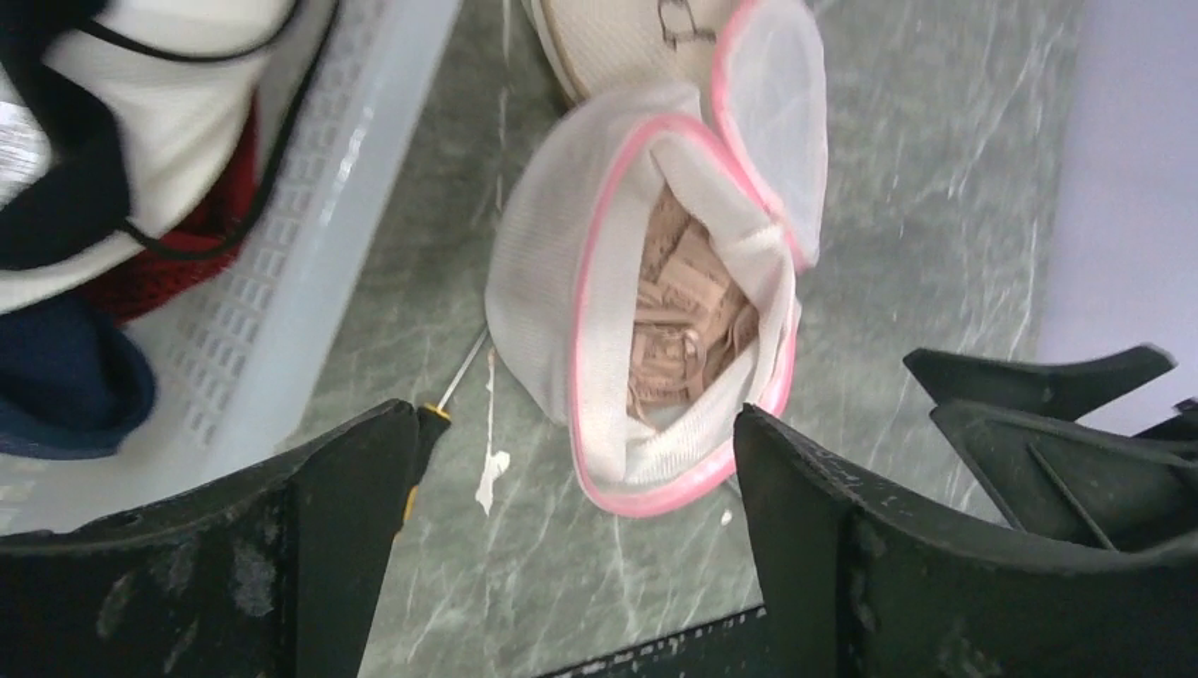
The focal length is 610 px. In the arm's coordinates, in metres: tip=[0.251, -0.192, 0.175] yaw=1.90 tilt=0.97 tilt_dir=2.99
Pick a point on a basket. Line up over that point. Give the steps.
Basket: pixel (235, 342)
Going straight down, the gripper lands at: (391, 358)
Error right in the image ≈ -0.067 m
Error up in the image ≈ 0.014 m
Image right, in the arm's axes = (cos(yaw), sin(yaw)) = (cos(1.90), sin(1.90)) = (-0.323, 0.946)
Image up, in the arm's axes = (-sin(yaw), cos(yaw)) = (-0.946, -0.323)
Move = error right · image right + error up · image up = -0.067 · (-0.323, 0.946) + 0.014 · (-0.946, -0.323) = (0.008, -0.068) m
Goal = tip + move = (0.251, -0.192) + (0.008, -0.068) = (0.259, -0.260) m
Distance to move = √(0.008² + (-0.068)²) = 0.068 m
Lined up to begin with (within 0.02 m)? 0.068 ≥ 0.02, so no
